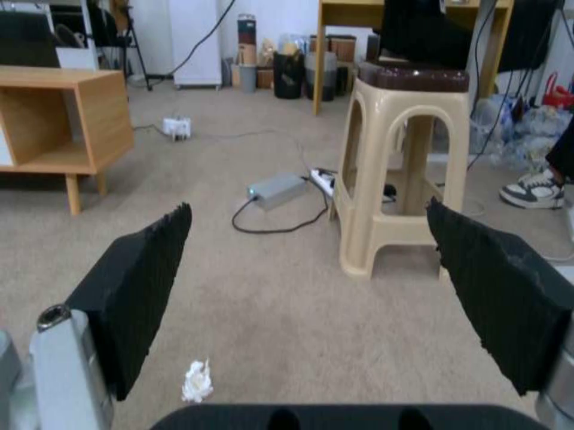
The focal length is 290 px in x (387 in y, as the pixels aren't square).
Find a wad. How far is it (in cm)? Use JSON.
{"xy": [198, 381], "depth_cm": 58.8}
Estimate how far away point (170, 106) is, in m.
2.695
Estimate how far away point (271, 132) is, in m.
2.149
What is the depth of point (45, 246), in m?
0.975
